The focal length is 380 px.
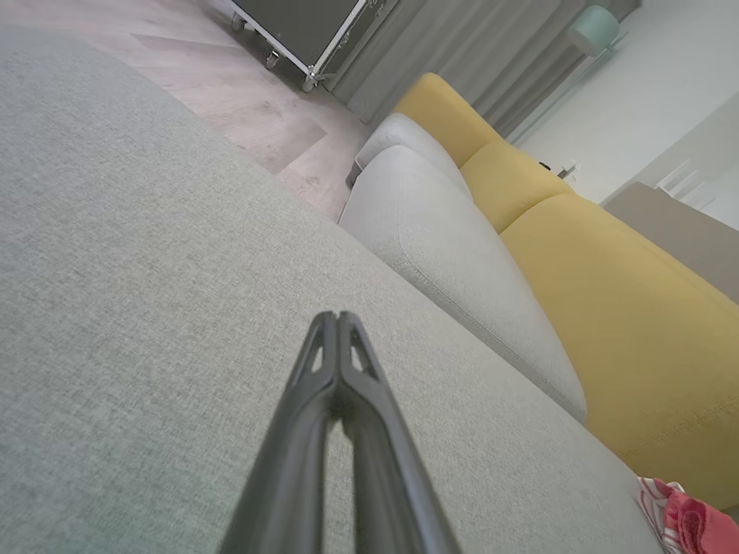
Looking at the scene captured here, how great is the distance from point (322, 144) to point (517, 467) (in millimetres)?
1979

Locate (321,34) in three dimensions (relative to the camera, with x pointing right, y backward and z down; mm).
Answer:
(-284, -2223, -1426)

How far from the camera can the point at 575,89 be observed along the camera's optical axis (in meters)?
2.994

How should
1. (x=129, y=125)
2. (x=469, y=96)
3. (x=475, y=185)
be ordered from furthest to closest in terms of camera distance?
1. (x=469, y=96)
2. (x=475, y=185)
3. (x=129, y=125)

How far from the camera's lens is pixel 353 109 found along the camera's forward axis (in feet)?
11.303

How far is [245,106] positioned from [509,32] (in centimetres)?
259.9

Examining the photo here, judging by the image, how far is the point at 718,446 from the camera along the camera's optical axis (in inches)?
26.95

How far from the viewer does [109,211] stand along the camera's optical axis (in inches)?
7.12

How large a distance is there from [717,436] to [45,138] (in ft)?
3.273

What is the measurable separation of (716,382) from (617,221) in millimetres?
712

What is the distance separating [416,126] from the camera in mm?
2375

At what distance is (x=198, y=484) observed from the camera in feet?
0.411

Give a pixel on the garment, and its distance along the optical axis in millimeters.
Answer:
[683,522], 392 millimeters

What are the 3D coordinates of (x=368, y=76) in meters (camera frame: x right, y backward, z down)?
(-0.016, -3.322, -1.736)

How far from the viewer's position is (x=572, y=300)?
109.3cm

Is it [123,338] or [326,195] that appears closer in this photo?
[123,338]

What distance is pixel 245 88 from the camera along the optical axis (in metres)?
1.757

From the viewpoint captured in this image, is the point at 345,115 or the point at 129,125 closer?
the point at 129,125
